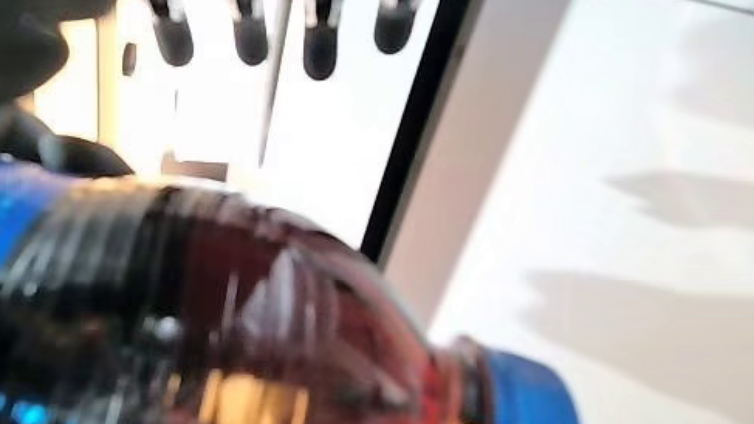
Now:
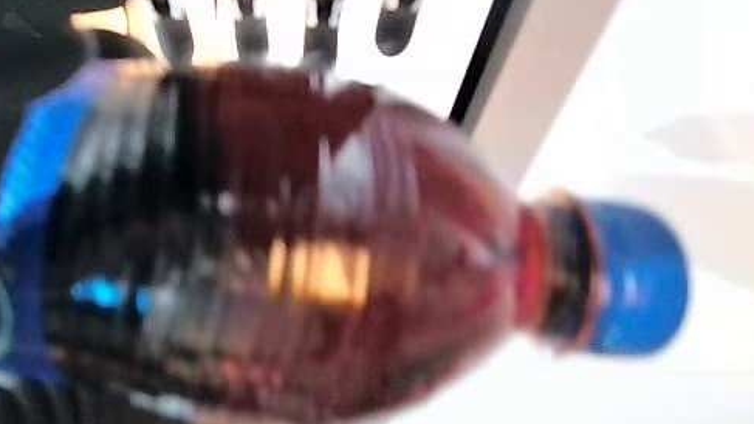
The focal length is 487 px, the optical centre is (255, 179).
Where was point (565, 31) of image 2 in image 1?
[469, 166]
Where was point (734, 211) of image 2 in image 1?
[641, 340]
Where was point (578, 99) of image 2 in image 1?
[486, 226]
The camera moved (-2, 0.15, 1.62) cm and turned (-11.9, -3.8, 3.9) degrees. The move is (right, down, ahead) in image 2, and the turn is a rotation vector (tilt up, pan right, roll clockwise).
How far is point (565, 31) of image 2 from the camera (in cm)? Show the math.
Same point in image 1: (469, 166)
Lens distortion: small
With the camera's turn undone = (469, 166) rotated by (11.9, 3.8, -3.9) degrees = (511, 44)
Parallax in x = 511 - 565 = -54 px
Pixels from centre = 511 - 255 = 256 px
Depth = (focal length * move right - pixels from centre * move ahead) / parallax = (487 * (-2) - 256 * 1.62) / (-54) = (-974 - 414.72) / (-54) = -1388.72 / (-54) = 25.7 cm
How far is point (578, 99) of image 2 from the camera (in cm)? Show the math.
Same point in image 1: (486, 226)
Lens distortion: small
With the camera's turn undone = (486, 226) rotated by (11.9, 3.8, -3.9) degrees = (528, 107)
Parallax in x = 528 - 578 = -50 px
Pixels from centre = 528 - 255 = 273 px
Depth = (focal length * move right - pixels from centre * move ahead) / parallax = (487 * (-2) - 273 * 1.62) / (-50) = (-974 - 442.26) / (-50) = -1416.26 / (-50) = 28.3 cm
